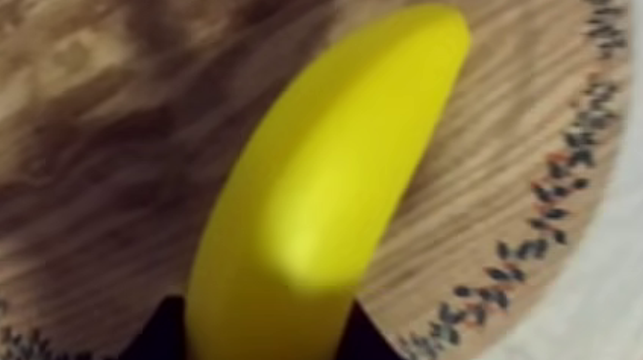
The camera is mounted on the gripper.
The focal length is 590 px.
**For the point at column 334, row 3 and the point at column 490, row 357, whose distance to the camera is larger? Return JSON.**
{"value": "point at column 490, row 357"}

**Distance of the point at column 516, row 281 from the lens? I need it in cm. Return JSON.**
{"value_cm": 22.3}

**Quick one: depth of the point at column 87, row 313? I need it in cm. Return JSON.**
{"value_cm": 19.5}

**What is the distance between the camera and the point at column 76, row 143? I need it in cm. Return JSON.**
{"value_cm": 18.7}

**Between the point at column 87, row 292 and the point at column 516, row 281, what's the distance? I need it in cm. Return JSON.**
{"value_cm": 16.3}

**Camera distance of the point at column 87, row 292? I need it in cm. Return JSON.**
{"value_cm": 19.5}

